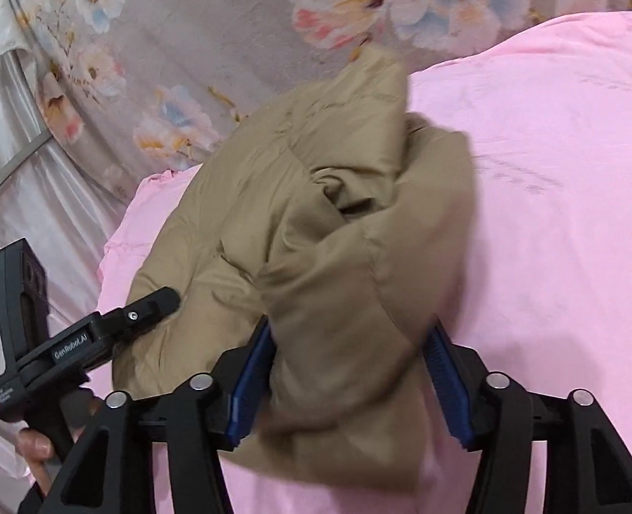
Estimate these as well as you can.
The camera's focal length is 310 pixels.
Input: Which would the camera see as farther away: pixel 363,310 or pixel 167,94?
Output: pixel 167,94
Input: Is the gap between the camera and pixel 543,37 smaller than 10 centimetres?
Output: nope
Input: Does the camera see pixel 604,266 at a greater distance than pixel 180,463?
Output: yep
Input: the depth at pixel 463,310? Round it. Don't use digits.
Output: sixteen centimetres
